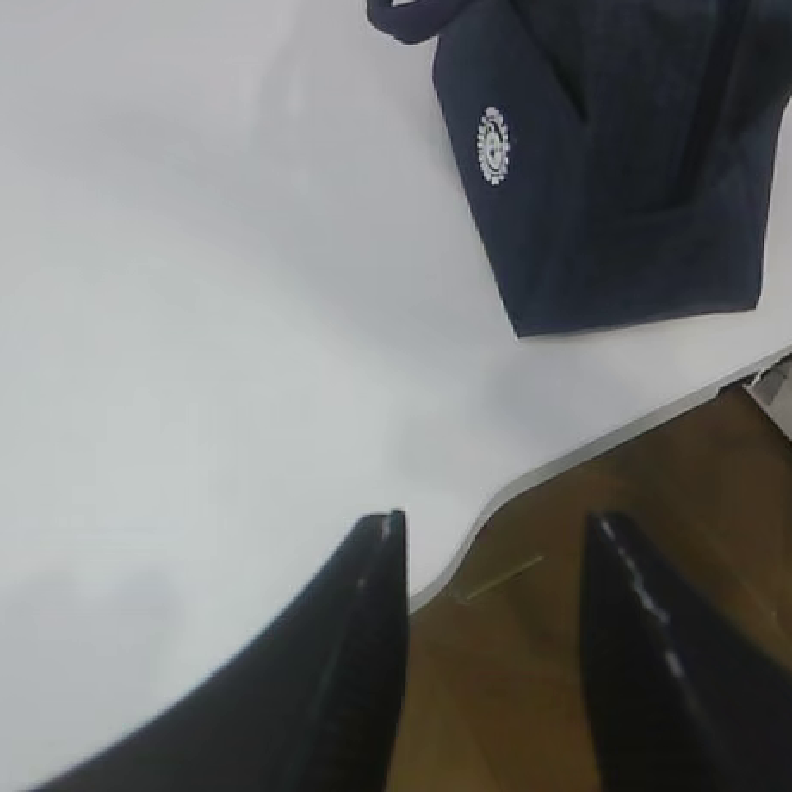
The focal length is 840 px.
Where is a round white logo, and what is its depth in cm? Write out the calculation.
Location: (493, 138)
Edges: (494, 109), (494, 185)
Apparent span = 185 - 109 = 76 px
Actual span ~ 3.3 cm
Depth = focal length * actual span / apparent span = 840 * 3.3 / 76 = 36.5 cm
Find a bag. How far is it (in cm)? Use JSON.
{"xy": [612, 95], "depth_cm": 29.0}
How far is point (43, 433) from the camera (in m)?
0.359
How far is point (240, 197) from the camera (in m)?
0.447
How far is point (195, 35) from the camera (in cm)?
53.4
